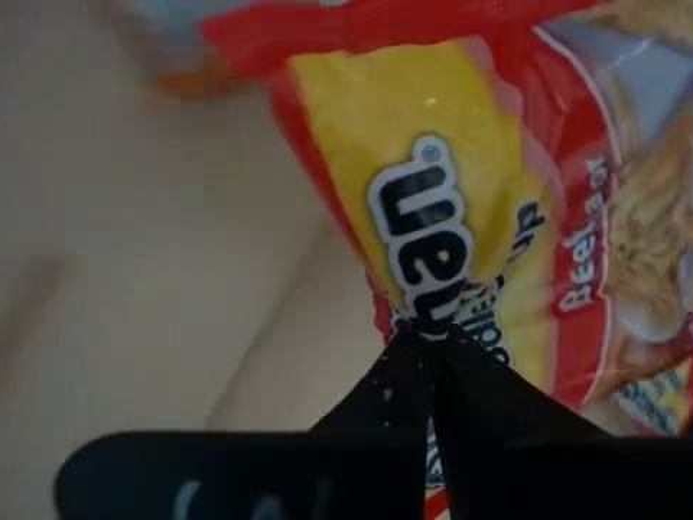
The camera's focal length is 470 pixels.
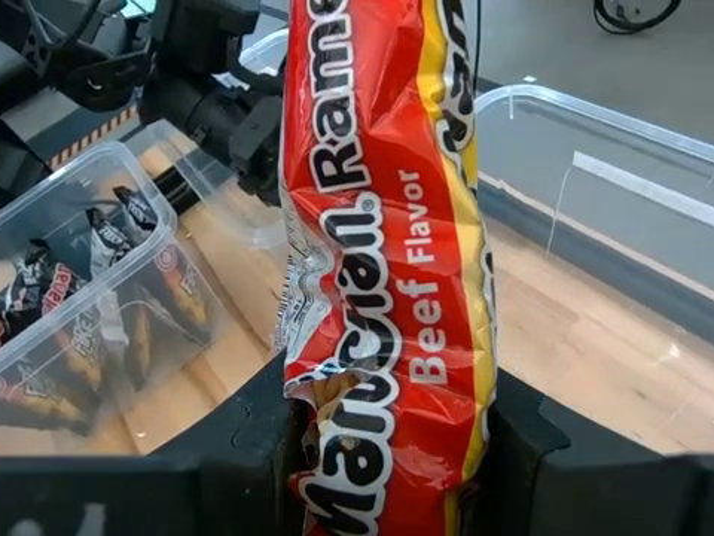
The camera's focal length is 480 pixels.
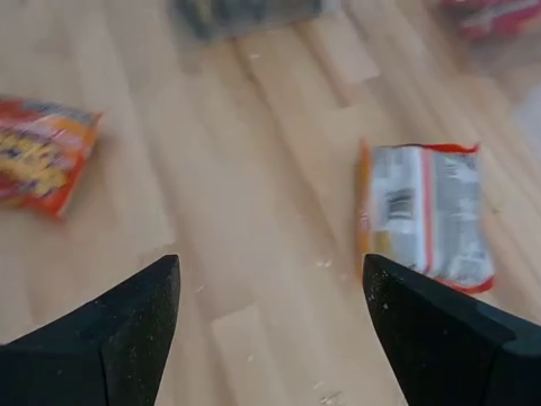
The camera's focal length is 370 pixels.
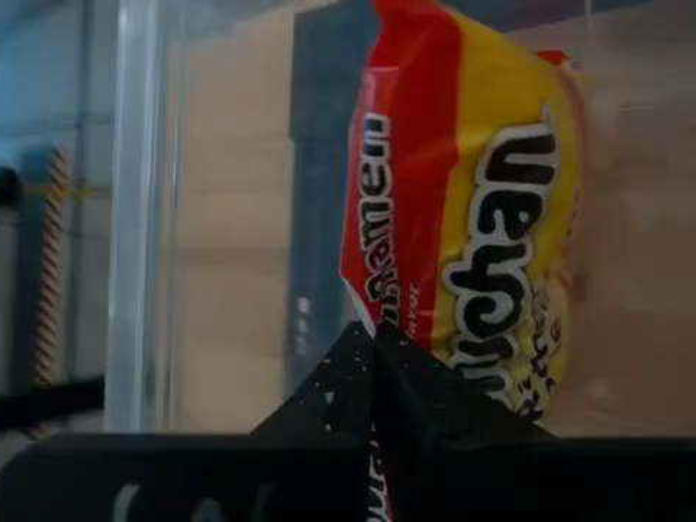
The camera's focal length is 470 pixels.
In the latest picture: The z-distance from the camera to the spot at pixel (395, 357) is 84 mm.
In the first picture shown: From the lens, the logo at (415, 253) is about 88 mm away.
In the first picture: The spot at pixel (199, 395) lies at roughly 197 mm from the camera.
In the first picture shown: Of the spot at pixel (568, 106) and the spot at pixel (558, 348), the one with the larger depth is the spot at pixel (558, 348).
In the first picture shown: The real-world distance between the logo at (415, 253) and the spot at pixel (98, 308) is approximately 135 mm.
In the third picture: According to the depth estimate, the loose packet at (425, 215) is 329 mm from the camera.
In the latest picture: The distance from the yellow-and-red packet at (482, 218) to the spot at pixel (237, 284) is 195 mm.
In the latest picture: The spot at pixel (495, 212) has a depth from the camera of 107 mm.
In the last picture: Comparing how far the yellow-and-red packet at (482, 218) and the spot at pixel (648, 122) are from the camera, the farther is the spot at pixel (648, 122).
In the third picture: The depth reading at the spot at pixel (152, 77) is 405 mm.
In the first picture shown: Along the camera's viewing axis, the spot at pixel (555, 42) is 95 mm out.
